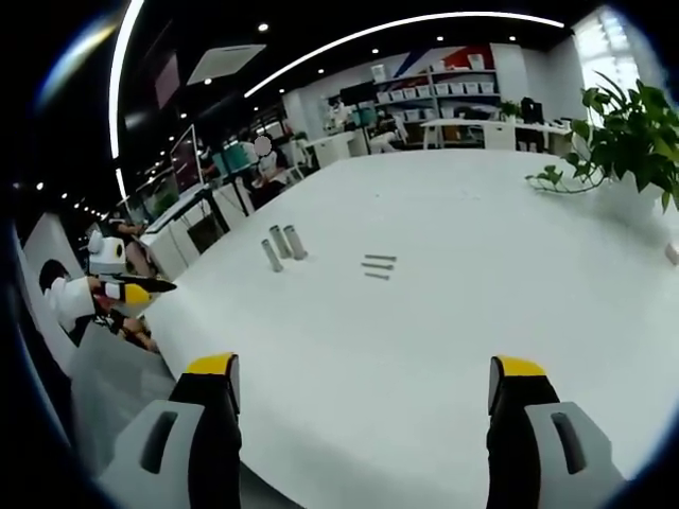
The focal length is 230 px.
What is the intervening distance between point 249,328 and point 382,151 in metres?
4.182

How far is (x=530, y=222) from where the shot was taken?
316 mm

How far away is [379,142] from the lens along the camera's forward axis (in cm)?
371.0

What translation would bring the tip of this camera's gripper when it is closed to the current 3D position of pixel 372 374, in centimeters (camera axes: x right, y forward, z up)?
(1.6, 7.3, -4.9)

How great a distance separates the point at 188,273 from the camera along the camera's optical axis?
1.706ft

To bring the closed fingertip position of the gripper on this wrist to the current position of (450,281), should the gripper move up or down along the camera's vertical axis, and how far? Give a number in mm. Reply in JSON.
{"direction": "up", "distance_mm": 35}

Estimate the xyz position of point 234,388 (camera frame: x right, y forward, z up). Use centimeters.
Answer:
(-5.5, 8.3, -6.0)

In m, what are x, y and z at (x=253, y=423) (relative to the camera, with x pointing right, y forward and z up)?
(-0.103, 0.172, -0.168)

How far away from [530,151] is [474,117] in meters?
1.044

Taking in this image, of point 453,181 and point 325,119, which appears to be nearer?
point 453,181

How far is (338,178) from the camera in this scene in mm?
822

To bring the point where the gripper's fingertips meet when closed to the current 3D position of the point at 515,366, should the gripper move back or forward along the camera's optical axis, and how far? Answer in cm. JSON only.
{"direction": "back", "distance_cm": 5.1}

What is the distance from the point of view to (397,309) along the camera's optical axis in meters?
0.260

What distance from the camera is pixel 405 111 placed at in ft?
13.515

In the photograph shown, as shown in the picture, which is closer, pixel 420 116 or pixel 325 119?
pixel 420 116

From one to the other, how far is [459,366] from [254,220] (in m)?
0.715

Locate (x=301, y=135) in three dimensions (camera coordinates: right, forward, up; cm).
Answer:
(-95.9, 374.7, 236.6)

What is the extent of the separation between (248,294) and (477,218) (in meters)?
0.432

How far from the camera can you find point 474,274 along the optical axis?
0.267 m

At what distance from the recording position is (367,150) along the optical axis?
366.2 centimetres

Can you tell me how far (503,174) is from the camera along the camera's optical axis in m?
0.524

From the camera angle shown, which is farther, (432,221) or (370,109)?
(370,109)

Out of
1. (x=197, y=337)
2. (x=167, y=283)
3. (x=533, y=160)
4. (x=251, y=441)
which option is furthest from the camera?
(x=533, y=160)

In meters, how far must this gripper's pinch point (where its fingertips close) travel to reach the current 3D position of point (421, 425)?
0.094

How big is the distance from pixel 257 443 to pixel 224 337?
0.178 meters

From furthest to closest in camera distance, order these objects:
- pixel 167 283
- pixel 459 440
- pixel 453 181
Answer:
pixel 453 181 > pixel 167 283 > pixel 459 440

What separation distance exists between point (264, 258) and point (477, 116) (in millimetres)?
3453
